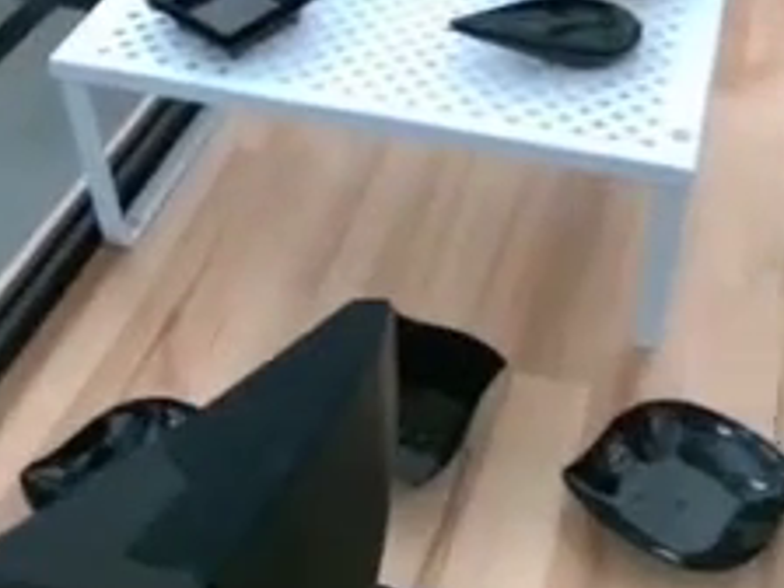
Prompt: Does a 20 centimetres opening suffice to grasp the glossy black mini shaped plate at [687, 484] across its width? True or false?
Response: True

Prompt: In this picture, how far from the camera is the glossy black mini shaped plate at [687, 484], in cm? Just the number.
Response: 50.8

